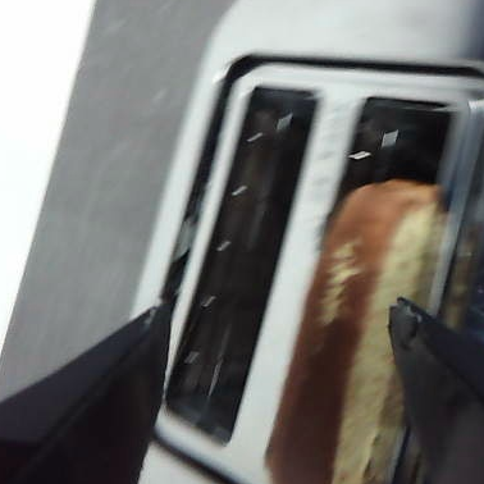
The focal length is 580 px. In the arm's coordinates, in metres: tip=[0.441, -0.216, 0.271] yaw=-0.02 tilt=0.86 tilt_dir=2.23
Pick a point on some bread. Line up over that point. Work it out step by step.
Bread: at (369, 330)
Where the gripper would land: (328, 323)
Error right in the image: about 0.008 m
Error up in the image: about -0.002 m
Image right, in the arm's axes = (cos(yaw), sin(yaw)) = (cos(-0.02), sin(-0.02)) = (1.000, -0.020)
Image up, in the arm's axes = (-sin(yaw), cos(yaw)) = (0.020, 1.000)
Move = error right * image right + error up * image up = 0.008 * (1.000, -0.020) + (-0.002) * (0.020, 1.000) = (0.008, -0.002) m
Goal = tip + move = (0.441, -0.216) + (0.008, -0.002) = (0.449, -0.218) m
Distance to move = sqrt(0.008^2 + (-0.002)^2) = 0.008 m
Lined up before moving (within 0.02 m)? 0.008 < 0.02, so yes
